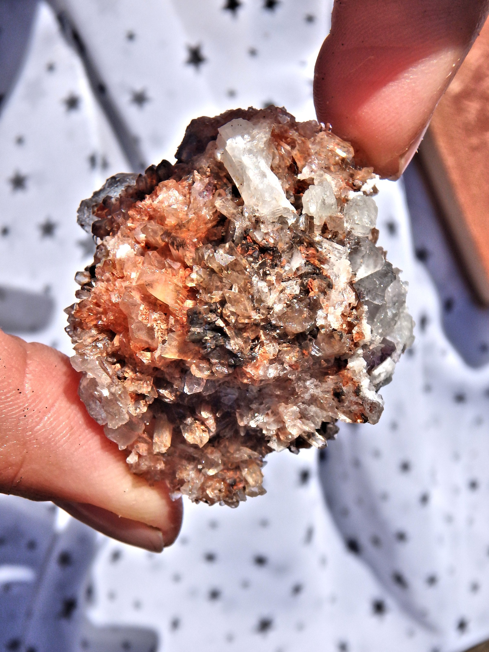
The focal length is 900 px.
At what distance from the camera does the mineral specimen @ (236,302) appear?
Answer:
4.2 in
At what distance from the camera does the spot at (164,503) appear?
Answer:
5.1 in
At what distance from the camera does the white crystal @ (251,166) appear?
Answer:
4.3 in
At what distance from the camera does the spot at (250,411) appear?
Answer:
4.6 in
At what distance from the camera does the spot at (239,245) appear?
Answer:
4.3 in
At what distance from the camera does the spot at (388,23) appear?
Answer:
4.9 in
